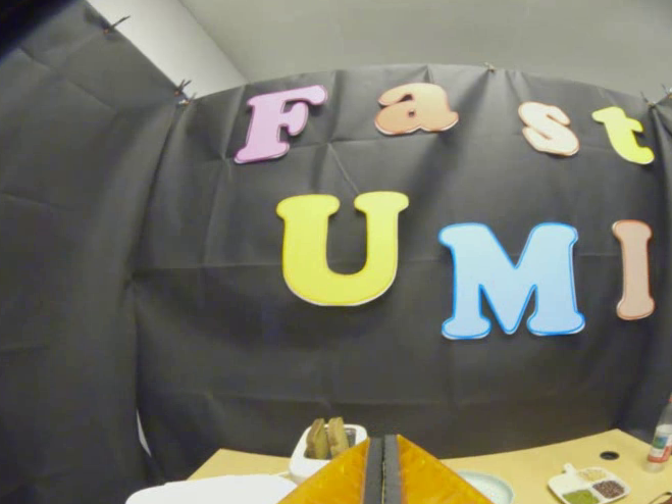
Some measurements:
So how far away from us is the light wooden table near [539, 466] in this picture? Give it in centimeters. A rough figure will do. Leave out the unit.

50

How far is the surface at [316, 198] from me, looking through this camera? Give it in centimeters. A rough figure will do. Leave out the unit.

90

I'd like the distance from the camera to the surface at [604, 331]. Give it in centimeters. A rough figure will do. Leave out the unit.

63

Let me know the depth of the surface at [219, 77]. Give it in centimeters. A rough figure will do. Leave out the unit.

201

